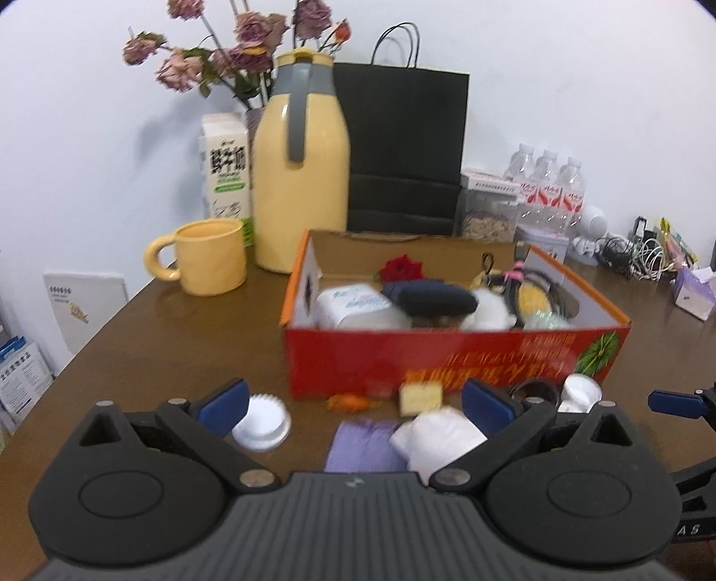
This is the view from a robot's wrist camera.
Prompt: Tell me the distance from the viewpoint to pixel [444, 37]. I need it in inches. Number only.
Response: 19.7

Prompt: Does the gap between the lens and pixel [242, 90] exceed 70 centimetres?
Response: no

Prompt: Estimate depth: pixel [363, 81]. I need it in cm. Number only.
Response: 47.4

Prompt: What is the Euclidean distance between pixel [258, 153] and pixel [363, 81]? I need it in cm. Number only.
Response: 23.2

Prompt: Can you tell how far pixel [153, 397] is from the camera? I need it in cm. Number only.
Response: 23.9

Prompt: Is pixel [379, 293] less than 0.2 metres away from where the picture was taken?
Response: no

